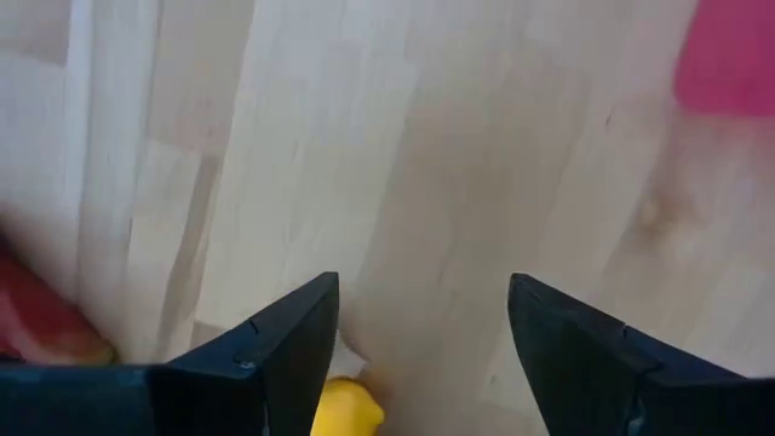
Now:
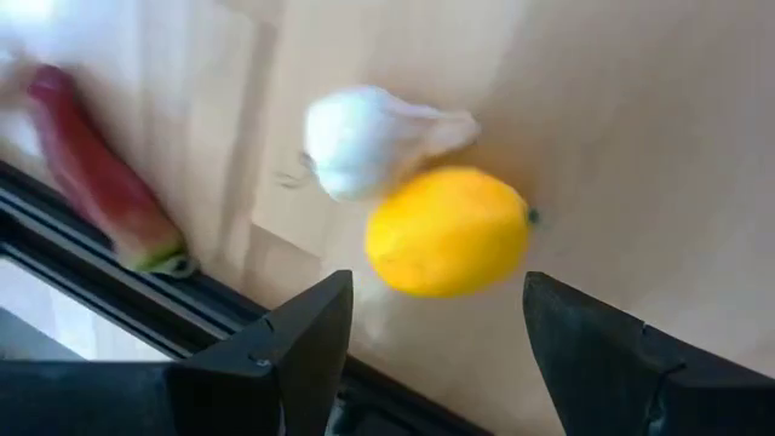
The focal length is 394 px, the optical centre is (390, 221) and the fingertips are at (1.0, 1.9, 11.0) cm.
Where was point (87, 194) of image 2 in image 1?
[17, 325]
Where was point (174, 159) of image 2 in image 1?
[113, 276]
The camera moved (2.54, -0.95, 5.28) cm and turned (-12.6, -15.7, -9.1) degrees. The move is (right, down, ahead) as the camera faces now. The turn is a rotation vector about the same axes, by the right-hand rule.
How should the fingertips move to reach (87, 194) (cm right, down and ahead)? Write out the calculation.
In image 1: (17, 325)
Lens distortion: small
With the camera's turn undone = (17, 325) rotated by (12.6, 15.7, 9.1) degrees = (184, 185)
Disparity in x = 184 − 87 = 97 px
Pixels from centre = 184 − 390 = -206 px
Depth = (focal length × move right − pixels from centre × move ahead) / disparity = (394 × 2.54 − (-206) × 5.28) / 97 = (1000.76 − (-1087.68)) / 97 = 2088.44 / 97 = 21.5 cm
Right of the camera ≈ -16.8 cm
Down from the camera ≈ -1.5 cm
From the fingertips = (right, down, depth) − fingertips = (-16.8, -1.5, 21.5) − (1.0, 1.9, 11.0) = (-17.8, -3.4, 10.5) cm
Between the fingers? no
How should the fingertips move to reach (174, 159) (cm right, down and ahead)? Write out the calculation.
In image 1: (113, 276)
Lens distortion: small
With the camera's turn undone = (113, 276) rotated by (12.6, 15.7, 9.1) degrees = (252, 156)
Disparity in x = 252 − 174 = 78 px
Pixels from centre = 252 − 390 = -138 px
Depth = (focal length × move right − pixels from centre × move ahead) / disparity = (394 × 2.54 − (-138) × 5.28) / 78 = (1000.76 − (-728.64)) / 78 = 1729.4 / 78 = 22.2 cm
Right of the camera ≈ -12.3 cm
Down from the camera ≈ -3.6 cm
From the fingertips = (right, down, depth) − fingertips = (-12.3, -3.6, 22.2) − (1.0, 1.9, 11.0) = (-13.3, -5.5, 11.2) cm
Between the fingers? no
